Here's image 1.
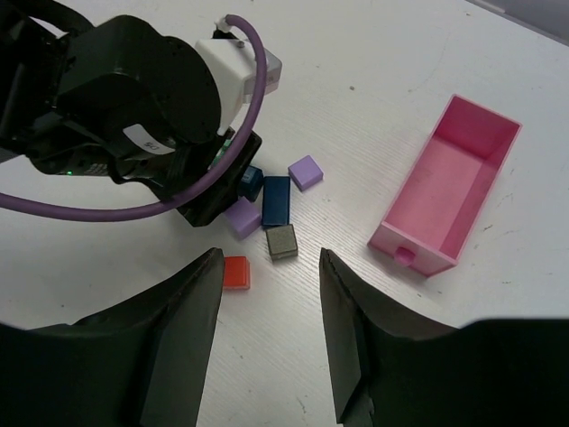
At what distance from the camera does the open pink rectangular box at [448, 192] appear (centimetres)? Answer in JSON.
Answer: {"value_cm": 40.0}
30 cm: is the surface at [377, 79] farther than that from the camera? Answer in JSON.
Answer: {"value": true}
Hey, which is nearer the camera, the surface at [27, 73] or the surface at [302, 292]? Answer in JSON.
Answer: {"value": "surface at [27, 73]"}
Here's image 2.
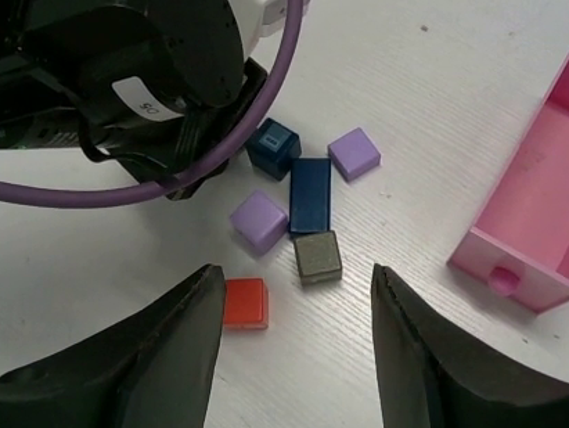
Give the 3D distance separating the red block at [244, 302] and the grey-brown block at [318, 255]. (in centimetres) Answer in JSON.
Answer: {"value_cm": 5.9}
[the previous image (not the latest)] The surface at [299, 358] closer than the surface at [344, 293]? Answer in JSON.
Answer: {"value": false}
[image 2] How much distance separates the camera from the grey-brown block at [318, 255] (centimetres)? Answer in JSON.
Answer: {"value_cm": 36.7}
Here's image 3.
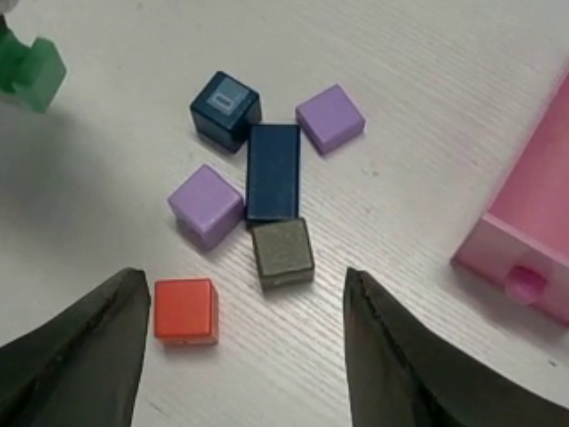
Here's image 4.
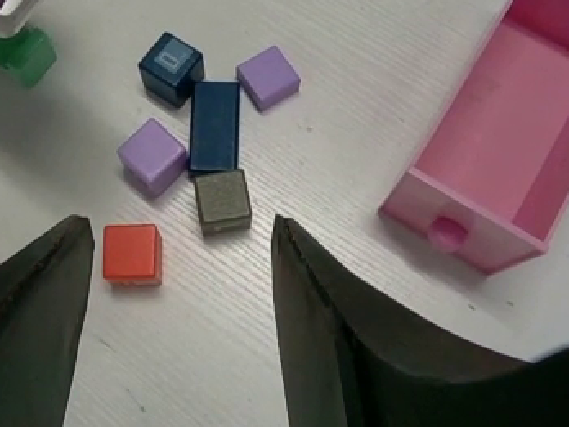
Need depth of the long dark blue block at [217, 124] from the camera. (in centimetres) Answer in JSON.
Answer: {"value_cm": 38.5}
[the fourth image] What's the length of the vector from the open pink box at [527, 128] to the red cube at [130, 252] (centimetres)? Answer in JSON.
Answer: {"value_cm": 25.5}
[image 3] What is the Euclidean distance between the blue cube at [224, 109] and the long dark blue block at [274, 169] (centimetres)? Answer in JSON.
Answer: {"value_cm": 4.4}
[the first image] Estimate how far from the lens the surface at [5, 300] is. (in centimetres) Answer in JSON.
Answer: {"value_cm": 38.2}
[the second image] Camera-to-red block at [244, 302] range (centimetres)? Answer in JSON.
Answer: {"value_cm": 35.8}
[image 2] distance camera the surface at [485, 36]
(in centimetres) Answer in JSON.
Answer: {"value_cm": 45.0}
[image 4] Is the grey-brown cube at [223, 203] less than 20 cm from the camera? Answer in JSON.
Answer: {"value": false}
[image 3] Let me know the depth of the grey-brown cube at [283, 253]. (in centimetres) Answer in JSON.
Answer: {"value_cm": 36.3}
